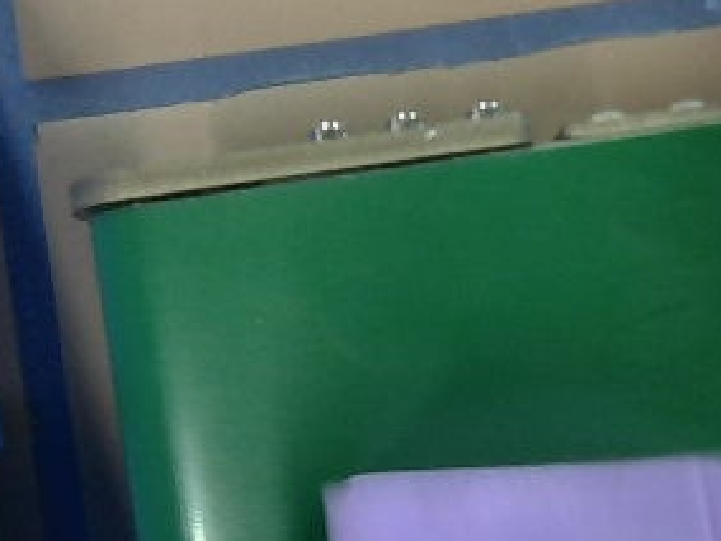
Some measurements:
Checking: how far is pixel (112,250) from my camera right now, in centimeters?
Roughly 20.4 centimeters
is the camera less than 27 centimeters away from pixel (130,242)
Yep
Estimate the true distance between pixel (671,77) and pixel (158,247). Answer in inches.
Roughly 5.0 inches
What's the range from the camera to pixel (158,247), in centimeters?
Roughly 20.2 centimeters
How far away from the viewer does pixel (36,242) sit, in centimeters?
Roughly 27.3 centimeters
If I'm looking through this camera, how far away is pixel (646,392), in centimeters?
Roughly 19.6 centimeters
